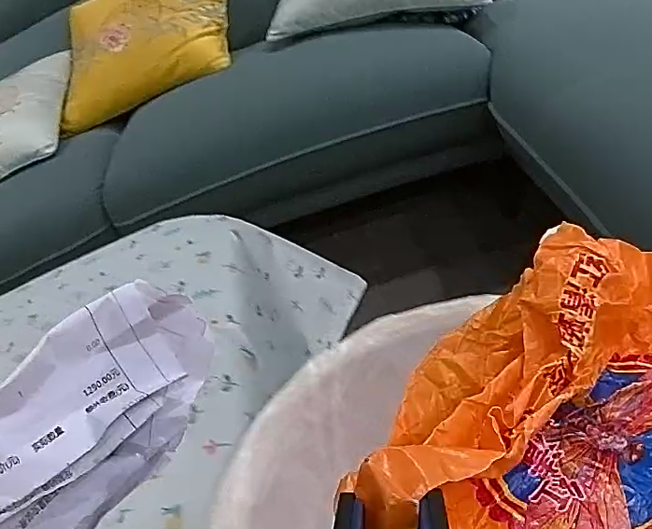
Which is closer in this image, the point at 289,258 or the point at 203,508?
the point at 203,508

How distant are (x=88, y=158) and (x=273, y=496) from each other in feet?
3.092

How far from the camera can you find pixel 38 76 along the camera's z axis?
1219 mm

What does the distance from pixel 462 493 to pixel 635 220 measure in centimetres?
51.3

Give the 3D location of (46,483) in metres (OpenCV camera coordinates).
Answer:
(-0.075, 0.053, 0.131)

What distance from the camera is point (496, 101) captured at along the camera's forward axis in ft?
2.912

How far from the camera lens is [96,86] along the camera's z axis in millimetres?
1152

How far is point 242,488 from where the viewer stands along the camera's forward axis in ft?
0.830

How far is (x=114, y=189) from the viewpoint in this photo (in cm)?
95.5

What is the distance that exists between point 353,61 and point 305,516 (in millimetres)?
835

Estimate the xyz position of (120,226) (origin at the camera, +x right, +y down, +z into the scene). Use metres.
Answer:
(-0.356, -0.076, 0.961)

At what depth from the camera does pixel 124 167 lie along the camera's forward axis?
97.0 cm

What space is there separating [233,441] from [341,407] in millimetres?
66

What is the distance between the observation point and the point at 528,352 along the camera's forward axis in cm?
14.8

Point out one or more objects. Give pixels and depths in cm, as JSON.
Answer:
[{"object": "tablecloth", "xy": [239, 284], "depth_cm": 46.2}, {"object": "white printed paper", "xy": [100, 423], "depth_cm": 14.5}, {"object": "waste bin", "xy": [257, 451], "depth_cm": 26.8}, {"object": "orange plastic bag", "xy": [575, 433], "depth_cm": 13.4}]

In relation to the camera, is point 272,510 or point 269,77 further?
point 269,77

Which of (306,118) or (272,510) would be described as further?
(306,118)

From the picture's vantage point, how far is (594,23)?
0.843 m
